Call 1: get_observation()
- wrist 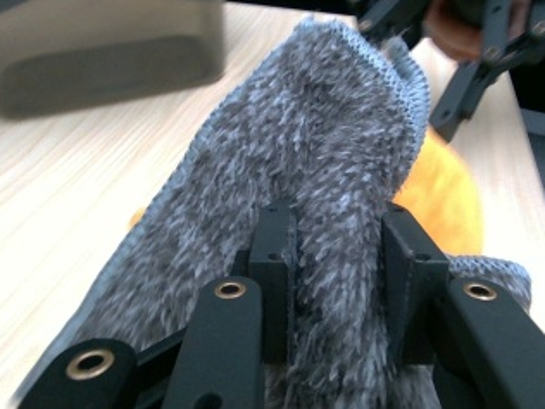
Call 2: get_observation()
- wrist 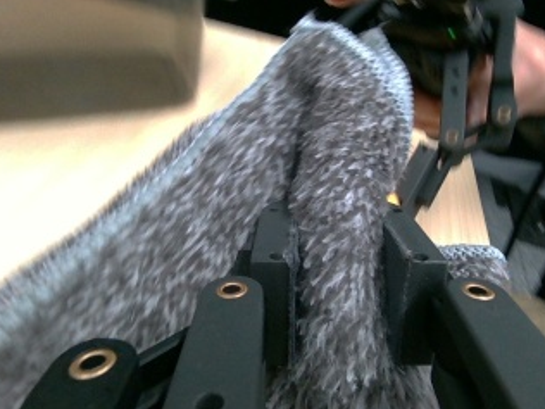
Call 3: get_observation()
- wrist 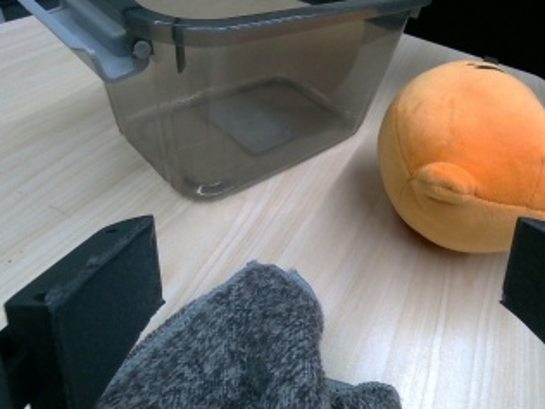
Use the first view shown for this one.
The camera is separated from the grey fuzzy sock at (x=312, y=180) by eleven centimetres.
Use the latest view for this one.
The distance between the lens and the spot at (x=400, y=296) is twenty-three centimetres.
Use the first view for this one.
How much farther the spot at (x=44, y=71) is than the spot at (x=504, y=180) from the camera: four centimetres.
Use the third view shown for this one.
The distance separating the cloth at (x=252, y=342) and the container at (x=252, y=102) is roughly fourteen centimetres.
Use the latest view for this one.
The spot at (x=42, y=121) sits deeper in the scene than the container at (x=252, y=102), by nine centimetres.
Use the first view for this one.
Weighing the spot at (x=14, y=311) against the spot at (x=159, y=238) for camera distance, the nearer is the spot at (x=159, y=238).
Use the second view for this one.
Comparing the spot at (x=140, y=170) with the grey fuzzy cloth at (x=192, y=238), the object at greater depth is the spot at (x=140, y=170).
